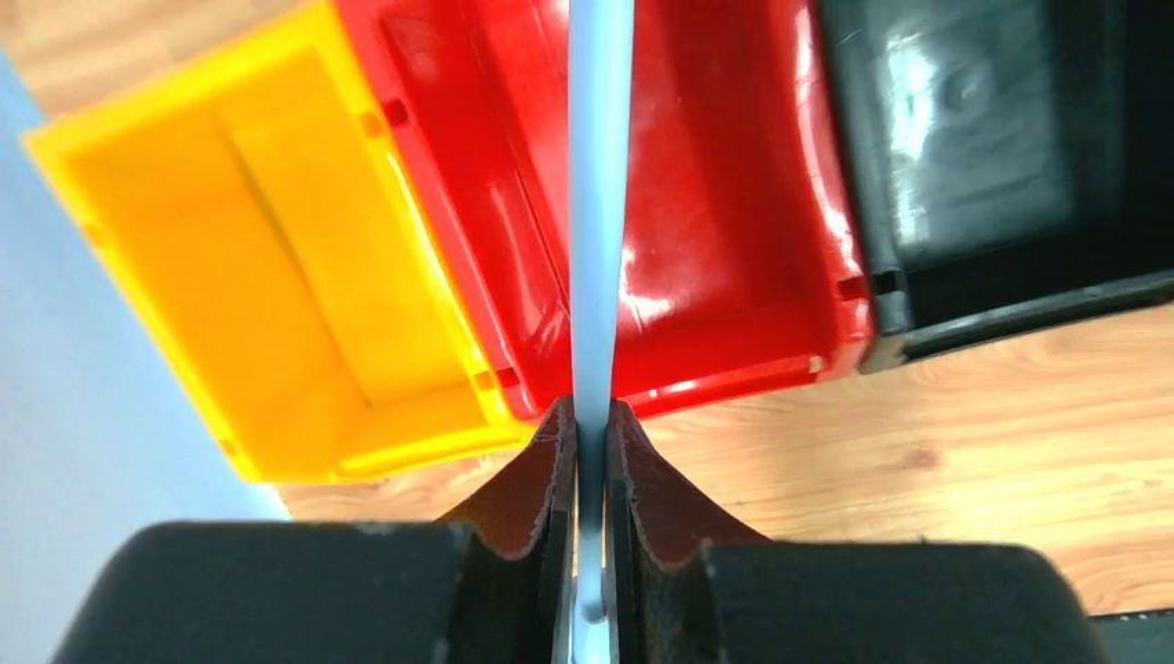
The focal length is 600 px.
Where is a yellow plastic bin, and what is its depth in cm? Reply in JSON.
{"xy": [226, 176], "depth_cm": 25.2}
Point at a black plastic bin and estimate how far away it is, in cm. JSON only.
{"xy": [1004, 96], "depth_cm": 21.6}
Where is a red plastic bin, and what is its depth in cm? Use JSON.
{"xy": [744, 289], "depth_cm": 25.9}
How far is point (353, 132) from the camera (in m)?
0.250
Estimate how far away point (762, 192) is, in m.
0.242
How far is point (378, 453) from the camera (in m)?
0.270
